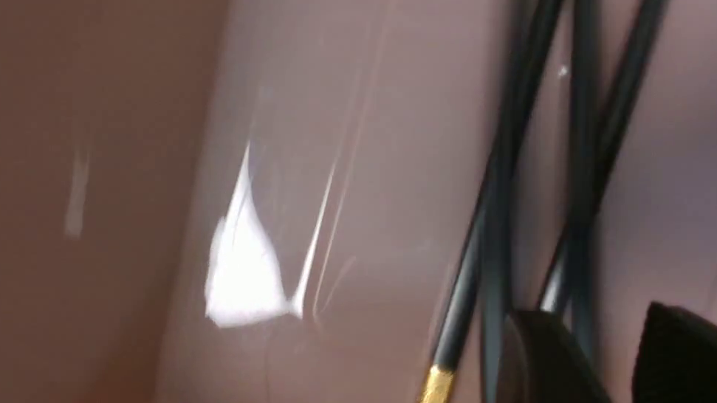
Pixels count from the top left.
Input: Depth of the surface at column 422, row 386 from the viewer? Reply in plain English.
Output: Maybe 18.6 cm.
Input: What's the camera depth reading for the surface at column 280, row 131? Reply in plain English.
Output: About 17.5 cm.
Input: Find the distance between the box floor seen at column 340, row 142 and the camera. Reply in plain English.
Output: I'd estimate 17.5 cm.
Input: Need depth of the surface at column 200, row 334 from the camera. Reply in plain English.
Output: 18.4 cm.
